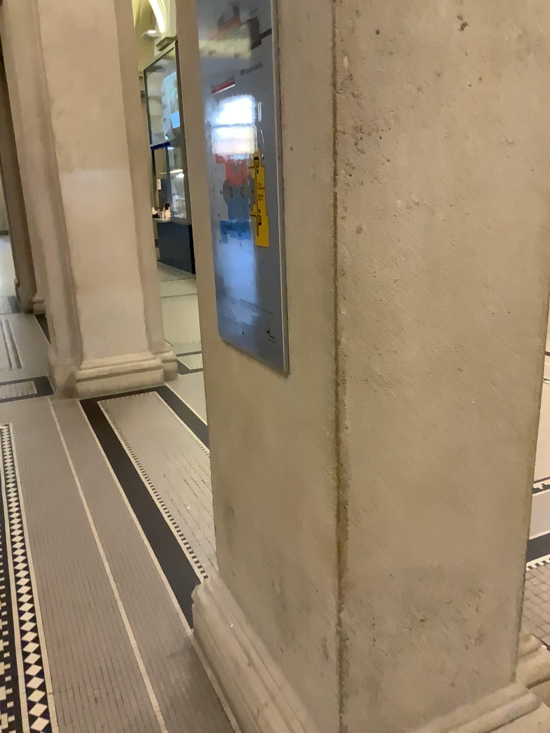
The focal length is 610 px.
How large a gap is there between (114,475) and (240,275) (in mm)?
2337

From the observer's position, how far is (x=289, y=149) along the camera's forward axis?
1.20 meters

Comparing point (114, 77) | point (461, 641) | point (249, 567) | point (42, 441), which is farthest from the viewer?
point (114, 77)

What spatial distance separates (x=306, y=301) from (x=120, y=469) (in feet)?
8.71

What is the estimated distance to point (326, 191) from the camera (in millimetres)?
1102

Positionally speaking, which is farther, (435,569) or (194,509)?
(194,509)

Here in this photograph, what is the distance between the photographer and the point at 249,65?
130 cm

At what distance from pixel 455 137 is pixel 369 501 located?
2.44 ft

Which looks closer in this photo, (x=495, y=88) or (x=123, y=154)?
(x=495, y=88)

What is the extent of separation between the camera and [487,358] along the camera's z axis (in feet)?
4.37

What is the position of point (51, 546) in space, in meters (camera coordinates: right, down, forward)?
(-1.03, 0.88, 2.84)

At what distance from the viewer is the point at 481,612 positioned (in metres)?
1.52

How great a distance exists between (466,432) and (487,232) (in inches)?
17.2

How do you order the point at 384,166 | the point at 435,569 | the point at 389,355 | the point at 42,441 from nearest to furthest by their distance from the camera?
the point at 384,166
the point at 389,355
the point at 435,569
the point at 42,441

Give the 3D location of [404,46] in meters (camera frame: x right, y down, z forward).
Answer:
(0.23, -0.55, 1.07)

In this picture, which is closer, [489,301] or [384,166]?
[384,166]

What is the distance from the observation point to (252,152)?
1.35 m

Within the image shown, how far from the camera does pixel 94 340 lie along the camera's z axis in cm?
499

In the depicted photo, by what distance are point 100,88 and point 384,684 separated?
14.6 ft

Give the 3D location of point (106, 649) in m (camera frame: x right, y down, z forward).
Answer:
(-0.60, 1.05, 2.19)

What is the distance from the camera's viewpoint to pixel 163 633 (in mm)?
2254

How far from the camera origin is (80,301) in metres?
4.81

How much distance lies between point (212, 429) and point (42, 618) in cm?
114
